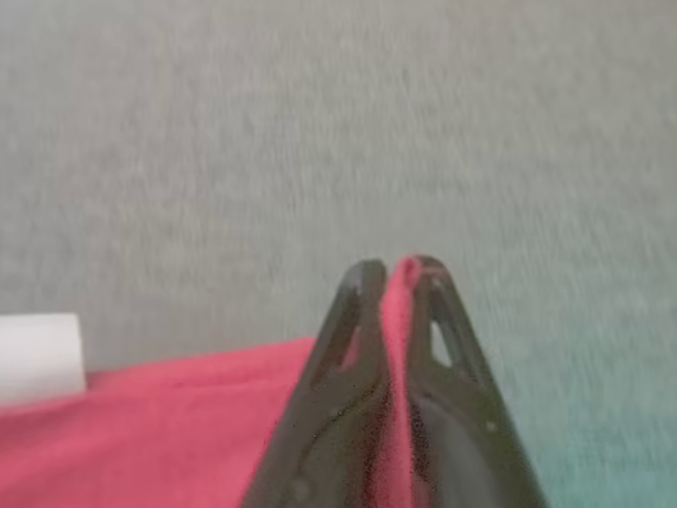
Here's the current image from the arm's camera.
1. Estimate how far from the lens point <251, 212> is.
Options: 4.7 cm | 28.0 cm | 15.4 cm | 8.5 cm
15.4 cm
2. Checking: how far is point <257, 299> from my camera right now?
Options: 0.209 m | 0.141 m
0.141 m
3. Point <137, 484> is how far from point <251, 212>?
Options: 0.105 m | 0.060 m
0.060 m
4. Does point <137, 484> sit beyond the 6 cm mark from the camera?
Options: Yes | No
Yes
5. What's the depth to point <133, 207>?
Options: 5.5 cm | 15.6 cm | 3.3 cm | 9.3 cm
15.6 cm
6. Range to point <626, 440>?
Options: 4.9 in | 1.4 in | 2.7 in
4.9 in
